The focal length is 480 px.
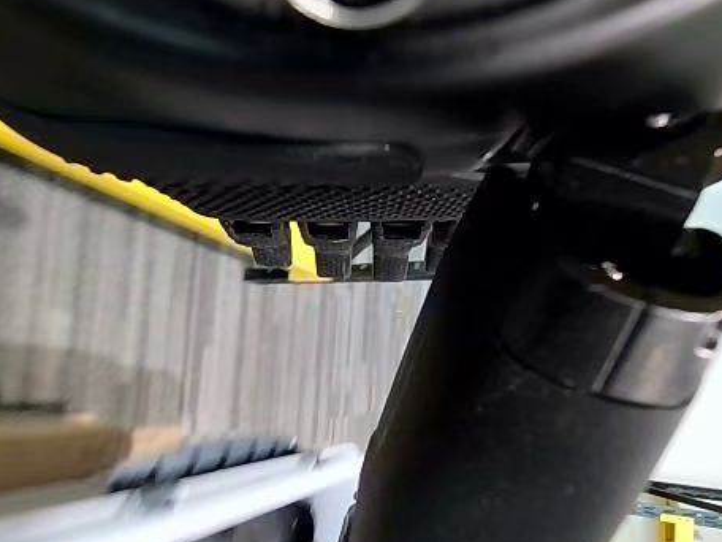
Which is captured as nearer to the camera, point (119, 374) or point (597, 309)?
point (597, 309)

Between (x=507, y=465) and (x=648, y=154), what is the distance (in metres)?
0.047

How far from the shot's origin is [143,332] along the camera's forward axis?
789 millimetres

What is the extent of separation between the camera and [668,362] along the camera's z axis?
61mm

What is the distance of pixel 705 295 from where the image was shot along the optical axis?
6.1 cm

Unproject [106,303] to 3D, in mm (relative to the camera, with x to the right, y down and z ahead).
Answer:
(-380, 51, 733)

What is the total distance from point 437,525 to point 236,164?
6.5 cm

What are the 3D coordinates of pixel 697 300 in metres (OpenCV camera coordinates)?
(0.043, 0.004, 0.060)

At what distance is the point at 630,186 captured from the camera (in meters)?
0.060

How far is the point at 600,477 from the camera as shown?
0.225ft

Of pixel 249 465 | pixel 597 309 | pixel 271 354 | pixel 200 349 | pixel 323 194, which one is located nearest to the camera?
pixel 597 309

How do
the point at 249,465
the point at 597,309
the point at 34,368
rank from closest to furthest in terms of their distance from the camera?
the point at 597,309 → the point at 249,465 → the point at 34,368

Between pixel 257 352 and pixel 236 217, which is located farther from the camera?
pixel 257 352

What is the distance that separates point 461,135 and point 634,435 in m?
0.048

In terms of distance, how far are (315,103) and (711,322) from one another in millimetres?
56

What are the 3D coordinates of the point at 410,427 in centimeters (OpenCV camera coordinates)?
(0.8, 2.7, 8.0)

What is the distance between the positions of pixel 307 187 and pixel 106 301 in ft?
2.457

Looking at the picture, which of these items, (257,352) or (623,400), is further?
(257,352)

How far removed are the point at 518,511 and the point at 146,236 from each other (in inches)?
32.26

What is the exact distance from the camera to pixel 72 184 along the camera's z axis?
693mm

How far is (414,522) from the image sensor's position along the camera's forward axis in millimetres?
80

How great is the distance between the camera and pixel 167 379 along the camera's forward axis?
825 mm

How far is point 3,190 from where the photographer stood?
24.16 inches
